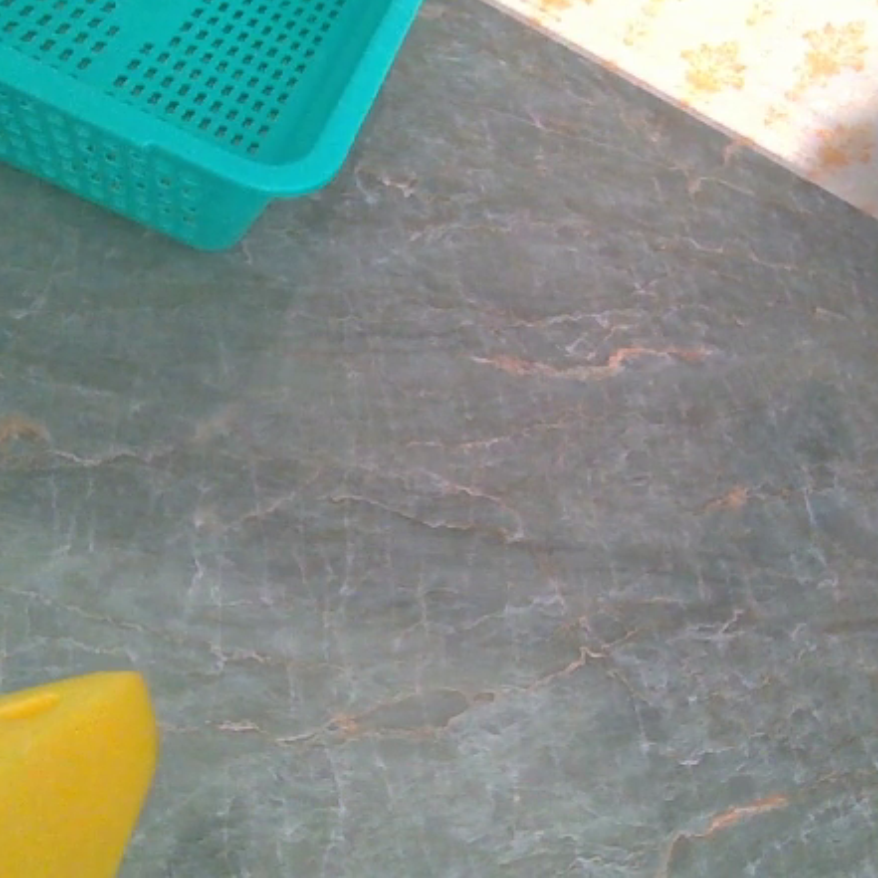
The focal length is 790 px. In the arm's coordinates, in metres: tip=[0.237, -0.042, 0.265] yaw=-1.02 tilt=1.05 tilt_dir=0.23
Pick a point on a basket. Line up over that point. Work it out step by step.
Basket: pixel (186, 72)
Going straight down, the gripper lands at: (212, 792)
Offset right in the image ≈ -0.083 m
Offset up in the image ≈ 0.352 m
Image right, in the arm's axes = (cos(yaw), sin(yaw)) = (cos(-1.02), sin(-1.02)) = (0.523, -0.852)
Image up, in the arm's axes = (-sin(yaw), cos(yaw)) = (0.852, 0.523)
Move = offset right · image right + offset up · image up = -0.083 · (0.523, -0.852) + 0.352 · (0.852, 0.523) = (0.256, 0.255) m
New position = tip + move = (0.237, -0.042) + (0.256, 0.255) = (0.493, 0.213) m
Distance to move = √(0.256² + 0.255²) = 0.361 m
Already lined up (within 0.02 m)? 0.361 ≥ 0.02, so no
